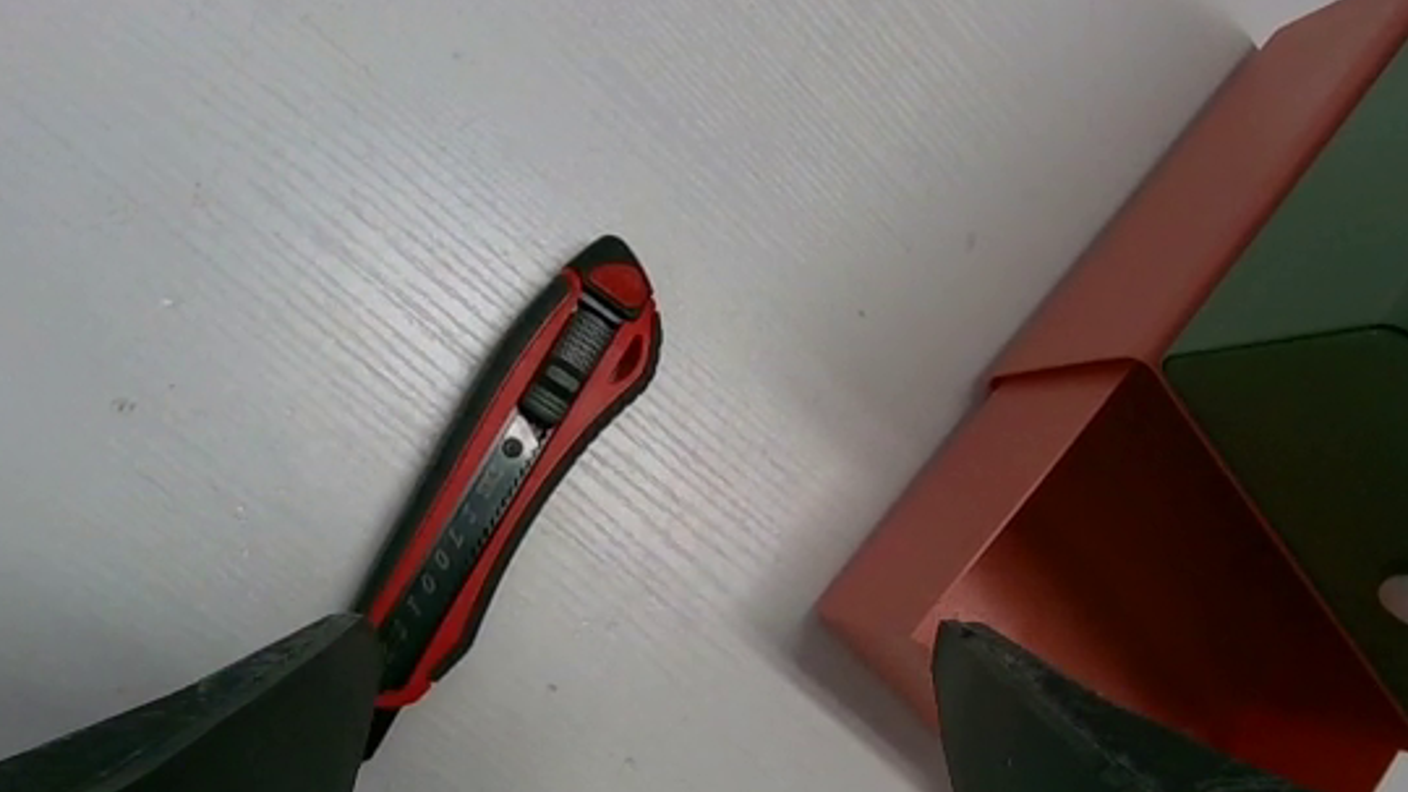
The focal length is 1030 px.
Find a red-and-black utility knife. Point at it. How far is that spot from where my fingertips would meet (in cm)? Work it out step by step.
Where the fingertips would meet: at (651, 643), depth ≈ 14.9 cm
Red-and-black utility knife: at (583, 346), depth ≈ 28.4 cm
Ahead = object depth - fingertip depth = 28.4 - 14.9 = 13.5 cm
Right of the fingertips ≈ -2.4 cm
Down from the fingertips ≈ -6.7 cm
Straight-line distance = sqrt(ahead^2 + right^2 + down^2) = sqrt(13.5^2 + (-2.4)^2 + (-6.7)^2) = 15.3 cm
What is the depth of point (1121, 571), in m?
0.379
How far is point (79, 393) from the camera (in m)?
0.254
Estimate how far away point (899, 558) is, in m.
0.309
